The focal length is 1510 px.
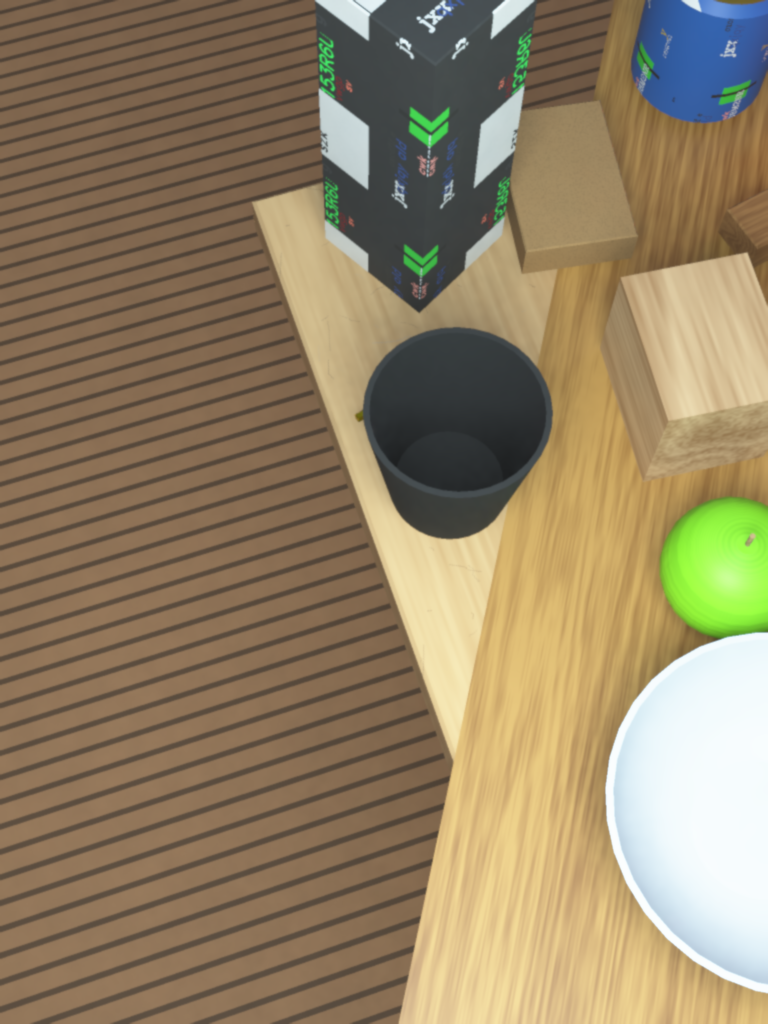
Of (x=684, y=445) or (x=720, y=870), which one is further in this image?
(x=684, y=445)

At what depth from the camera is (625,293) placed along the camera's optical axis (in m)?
0.728

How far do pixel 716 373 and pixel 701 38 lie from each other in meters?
0.194

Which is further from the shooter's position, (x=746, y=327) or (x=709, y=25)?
(x=709, y=25)

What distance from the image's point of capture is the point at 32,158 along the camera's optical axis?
1.739 metres

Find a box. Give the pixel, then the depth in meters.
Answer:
[567,191], 0.806 meters

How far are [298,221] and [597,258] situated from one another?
6.42 inches

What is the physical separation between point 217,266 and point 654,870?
45.02 inches

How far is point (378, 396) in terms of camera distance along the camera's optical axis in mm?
704

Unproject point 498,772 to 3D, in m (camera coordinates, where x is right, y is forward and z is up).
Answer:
(0.054, 0.709, -0.122)

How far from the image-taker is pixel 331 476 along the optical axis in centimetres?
159.0

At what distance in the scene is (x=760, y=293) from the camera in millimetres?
728

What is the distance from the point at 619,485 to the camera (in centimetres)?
76.6

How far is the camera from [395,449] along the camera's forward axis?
0.754 m

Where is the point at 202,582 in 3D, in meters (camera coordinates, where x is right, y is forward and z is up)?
(-0.185, 1.543, -0.072)

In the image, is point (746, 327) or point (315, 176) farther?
point (315, 176)

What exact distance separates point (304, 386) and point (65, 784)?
0.486m

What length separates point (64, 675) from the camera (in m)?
1.504
